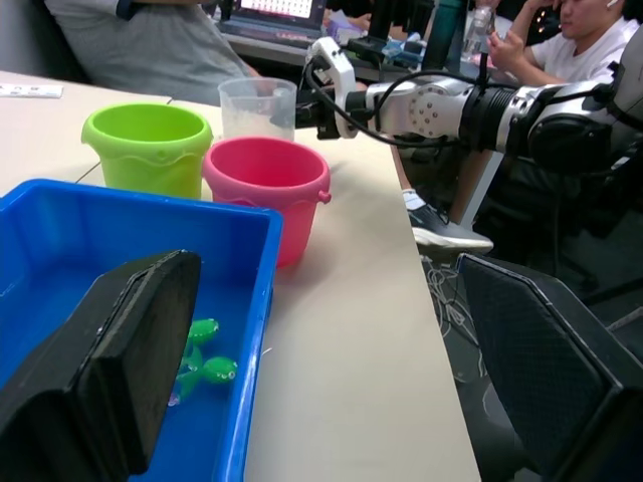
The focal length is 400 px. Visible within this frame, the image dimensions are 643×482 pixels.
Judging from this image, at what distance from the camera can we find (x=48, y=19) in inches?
36.62

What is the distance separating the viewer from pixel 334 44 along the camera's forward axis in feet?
1.560

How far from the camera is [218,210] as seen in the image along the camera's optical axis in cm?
30.4

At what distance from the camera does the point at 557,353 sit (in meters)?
0.063

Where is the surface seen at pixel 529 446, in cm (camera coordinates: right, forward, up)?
(3.8, 6.9, -3.7)

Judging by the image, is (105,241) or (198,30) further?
(198,30)

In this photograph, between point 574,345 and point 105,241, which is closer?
point 574,345

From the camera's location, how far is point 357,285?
38.8 cm

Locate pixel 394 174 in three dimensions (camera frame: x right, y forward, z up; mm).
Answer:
(119, 617, 101)

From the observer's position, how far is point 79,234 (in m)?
0.311

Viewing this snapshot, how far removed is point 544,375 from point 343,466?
0.214 meters

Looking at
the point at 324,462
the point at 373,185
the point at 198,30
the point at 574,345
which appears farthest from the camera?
the point at 198,30

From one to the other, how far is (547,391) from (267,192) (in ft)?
0.889

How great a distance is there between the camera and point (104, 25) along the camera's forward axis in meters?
0.918

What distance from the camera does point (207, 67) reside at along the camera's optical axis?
96.4cm

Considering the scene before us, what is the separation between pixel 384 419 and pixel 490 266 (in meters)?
0.225

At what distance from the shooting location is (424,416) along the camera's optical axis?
28.1 centimetres

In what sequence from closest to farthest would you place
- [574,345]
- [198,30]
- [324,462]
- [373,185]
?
[574,345] → [324,462] → [373,185] → [198,30]

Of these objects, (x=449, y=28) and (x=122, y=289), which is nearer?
(x=122, y=289)

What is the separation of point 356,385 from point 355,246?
0.589 ft

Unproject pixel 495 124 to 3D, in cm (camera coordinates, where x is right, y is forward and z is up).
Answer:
(17.5, 38.5, 11.3)

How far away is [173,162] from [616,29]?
4.049 ft

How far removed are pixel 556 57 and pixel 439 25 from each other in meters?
0.399
